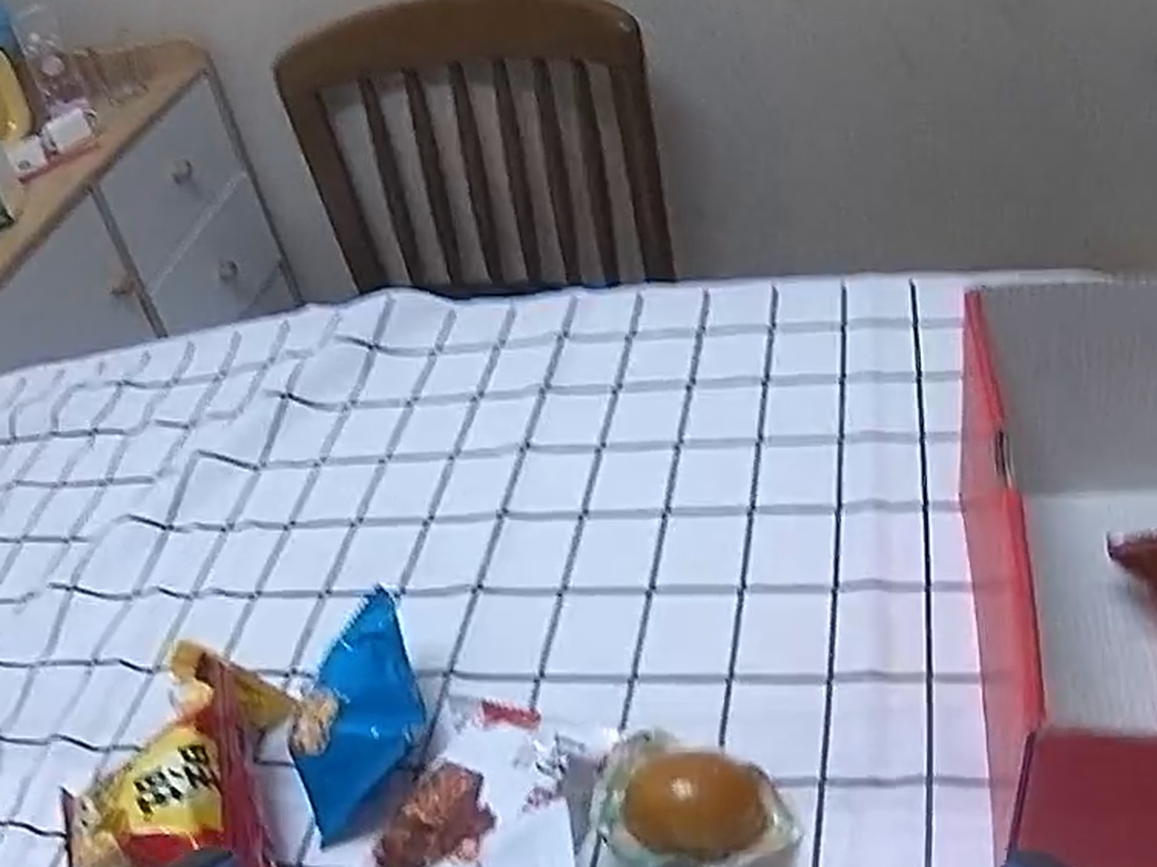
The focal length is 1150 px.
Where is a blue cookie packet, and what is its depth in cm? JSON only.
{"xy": [364, 717], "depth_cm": 40.5}
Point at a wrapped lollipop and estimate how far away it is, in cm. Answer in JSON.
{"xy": [691, 804], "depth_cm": 37.0}
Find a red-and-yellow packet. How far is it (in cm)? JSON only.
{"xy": [161, 801], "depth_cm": 36.8}
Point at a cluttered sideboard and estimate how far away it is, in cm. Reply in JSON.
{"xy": [69, 164], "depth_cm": 99.3}
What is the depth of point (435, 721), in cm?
44.7
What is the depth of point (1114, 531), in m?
0.450
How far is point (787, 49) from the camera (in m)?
1.136
